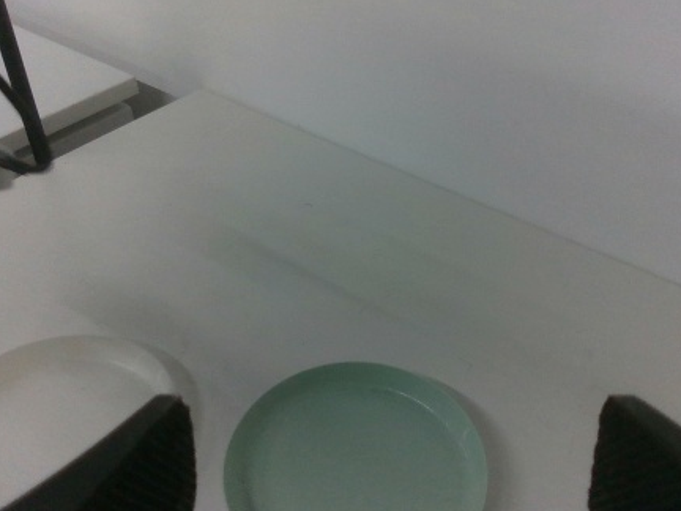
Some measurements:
Q: Between the green bowl at (353, 448) and the low ledge at (95, 101), how much farther out is the latter in centimeters?
A: 45.5 cm.
Q: Between the surface at (415, 418) and the surface at (63, 26), how much farther out is the latter in centimeters?
A: 58.1 cm.
Q: Between the surface at (656, 384) and the surface at (427, 19), how much farther out is the latter in centimeters?
A: 11.9 cm.
Q: Between the white bowl at (48, 428) and the surface at (204, 208), how much farther out is the latter in centimeters?
A: 20.5 cm.
